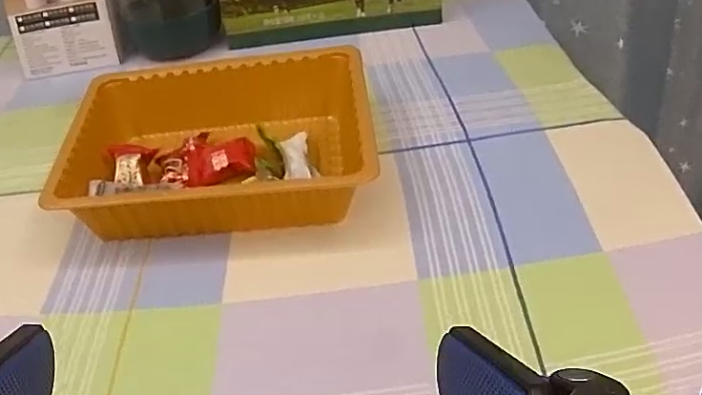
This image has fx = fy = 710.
Operator: Is the snacks closer to the left or right edge of the photo? Answer in JSON.
Robot: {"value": "left"}
Operator: If the camera had to dodge the snacks, which way should it dodge, right or left? Answer in JSON.
Robot: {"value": "right"}
Operator: On which side should I place a label so it stays clear of the tray at (152, 222), left or right? Answer in JSON.
Robot: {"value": "right"}
Operator: Suppose a fan blew on the tray at (152, 222) from the side that faces the centre of the picture. Which way would it get pushed, left or right? Answer in JSON.
Robot: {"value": "left"}
